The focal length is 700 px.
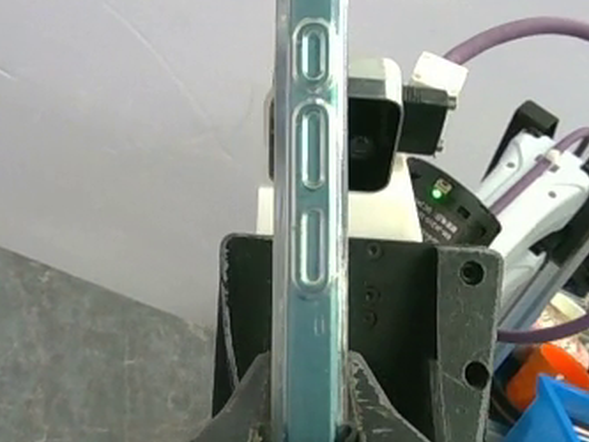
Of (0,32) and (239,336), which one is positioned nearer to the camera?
(239,336)

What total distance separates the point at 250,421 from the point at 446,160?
705 millimetres

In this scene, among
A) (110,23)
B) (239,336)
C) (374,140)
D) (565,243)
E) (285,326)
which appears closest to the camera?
(285,326)

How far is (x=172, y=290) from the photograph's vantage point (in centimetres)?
82.9

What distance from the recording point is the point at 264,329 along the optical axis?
20.5cm

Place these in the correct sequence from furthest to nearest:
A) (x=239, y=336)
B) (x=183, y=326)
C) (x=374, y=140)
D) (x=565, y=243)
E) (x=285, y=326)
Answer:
(x=183, y=326), (x=565, y=243), (x=374, y=140), (x=239, y=336), (x=285, y=326)

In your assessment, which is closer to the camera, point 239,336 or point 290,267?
point 290,267

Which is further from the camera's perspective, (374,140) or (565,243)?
(565,243)

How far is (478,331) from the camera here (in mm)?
207

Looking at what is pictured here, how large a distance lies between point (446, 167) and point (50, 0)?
0.442 meters

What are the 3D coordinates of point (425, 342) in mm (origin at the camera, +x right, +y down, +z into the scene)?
(41, 38, 212)

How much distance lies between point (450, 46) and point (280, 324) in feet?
2.188

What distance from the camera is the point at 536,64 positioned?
73.3 cm

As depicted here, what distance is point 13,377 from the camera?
0.601 meters

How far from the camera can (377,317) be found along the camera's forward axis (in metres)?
0.223

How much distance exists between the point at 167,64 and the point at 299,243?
0.654 m

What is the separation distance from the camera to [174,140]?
75.4 cm

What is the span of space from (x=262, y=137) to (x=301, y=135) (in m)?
0.660

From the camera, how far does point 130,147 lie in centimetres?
75.7

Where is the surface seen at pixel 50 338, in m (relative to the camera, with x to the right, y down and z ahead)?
(-0.234, 0.113, 0.665)

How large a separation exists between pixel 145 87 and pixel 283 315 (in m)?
0.667

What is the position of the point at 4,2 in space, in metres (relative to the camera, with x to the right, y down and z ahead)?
(-0.279, -0.209, 0.694)

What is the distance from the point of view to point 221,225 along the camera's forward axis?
0.797 metres
